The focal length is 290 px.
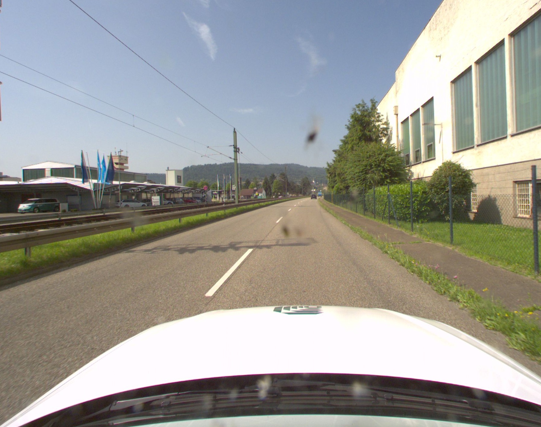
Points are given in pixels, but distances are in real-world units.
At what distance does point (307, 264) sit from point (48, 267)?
5346 millimetres

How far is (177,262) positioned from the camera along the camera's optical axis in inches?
282

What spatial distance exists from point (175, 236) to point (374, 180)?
13.5 meters

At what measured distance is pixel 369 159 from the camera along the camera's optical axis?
63.7 feet

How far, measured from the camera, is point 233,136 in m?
36.4

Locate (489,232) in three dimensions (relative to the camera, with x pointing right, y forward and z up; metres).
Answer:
(7.01, 8.91, -0.60)

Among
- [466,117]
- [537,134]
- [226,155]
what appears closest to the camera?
[537,134]

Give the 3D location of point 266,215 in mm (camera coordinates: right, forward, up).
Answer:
(-225, 22069, -107)

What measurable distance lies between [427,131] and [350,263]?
17.1m

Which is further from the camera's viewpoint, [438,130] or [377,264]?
[438,130]

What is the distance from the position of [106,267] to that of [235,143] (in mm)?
31186

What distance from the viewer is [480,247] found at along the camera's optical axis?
6.52 m

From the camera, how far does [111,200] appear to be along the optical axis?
47.7m

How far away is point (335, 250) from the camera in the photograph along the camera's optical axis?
7873 millimetres

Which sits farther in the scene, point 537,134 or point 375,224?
point 375,224

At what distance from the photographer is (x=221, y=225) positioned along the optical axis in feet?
51.1

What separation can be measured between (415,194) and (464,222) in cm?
225

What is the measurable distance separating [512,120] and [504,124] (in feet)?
2.47

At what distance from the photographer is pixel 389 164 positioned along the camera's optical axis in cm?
1875

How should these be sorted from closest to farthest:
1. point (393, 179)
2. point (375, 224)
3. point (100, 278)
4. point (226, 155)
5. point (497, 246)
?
point (100, 278), point (497, 246), point (375, 224), point (393, 179), point (226, 155)

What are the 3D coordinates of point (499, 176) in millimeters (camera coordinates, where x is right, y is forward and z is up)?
(9669, 11562, 1518)

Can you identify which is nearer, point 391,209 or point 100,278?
point 100,278

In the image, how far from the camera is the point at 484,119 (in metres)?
12.7
